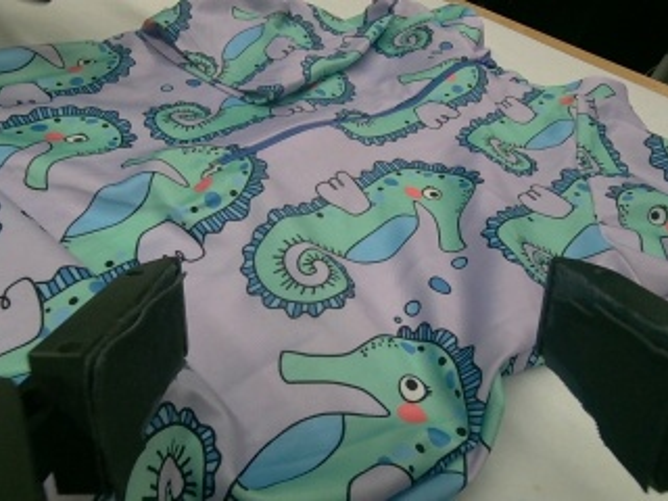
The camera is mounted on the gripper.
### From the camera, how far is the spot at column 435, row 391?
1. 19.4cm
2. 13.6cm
2

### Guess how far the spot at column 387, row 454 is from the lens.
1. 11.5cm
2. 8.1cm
1

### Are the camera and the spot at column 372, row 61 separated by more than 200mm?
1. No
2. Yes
2

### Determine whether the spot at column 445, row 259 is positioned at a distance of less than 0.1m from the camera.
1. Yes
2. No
2

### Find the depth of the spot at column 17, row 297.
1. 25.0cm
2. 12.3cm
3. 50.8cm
2

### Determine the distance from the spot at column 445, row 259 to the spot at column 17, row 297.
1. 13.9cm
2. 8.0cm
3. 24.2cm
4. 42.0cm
1

